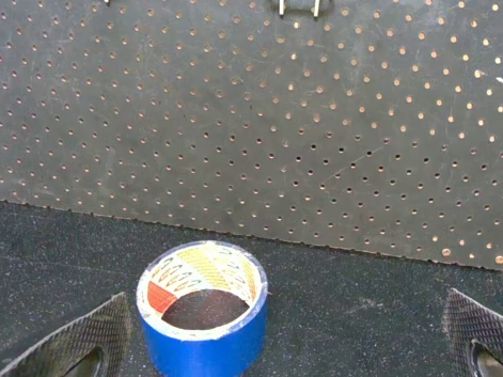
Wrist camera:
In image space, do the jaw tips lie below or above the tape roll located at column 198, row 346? above
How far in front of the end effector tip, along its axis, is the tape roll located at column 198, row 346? ~7.2cm
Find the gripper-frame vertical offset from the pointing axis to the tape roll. 11.9cm down
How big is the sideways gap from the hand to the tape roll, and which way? 5.8cm to the left
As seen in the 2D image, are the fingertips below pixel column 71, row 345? no
